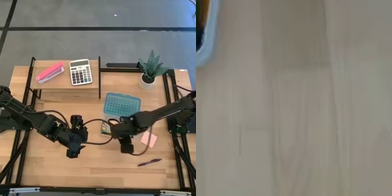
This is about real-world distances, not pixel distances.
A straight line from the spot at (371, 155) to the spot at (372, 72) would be 5.6 cm long.
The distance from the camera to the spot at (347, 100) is 30.2 cm.
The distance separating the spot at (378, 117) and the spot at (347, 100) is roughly 2.3 cm.
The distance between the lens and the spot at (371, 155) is 29.5 cm.
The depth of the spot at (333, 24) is 31.1 cm.
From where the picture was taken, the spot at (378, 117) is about 29.9 cm away.
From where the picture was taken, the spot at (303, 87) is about 30.4 cm away.
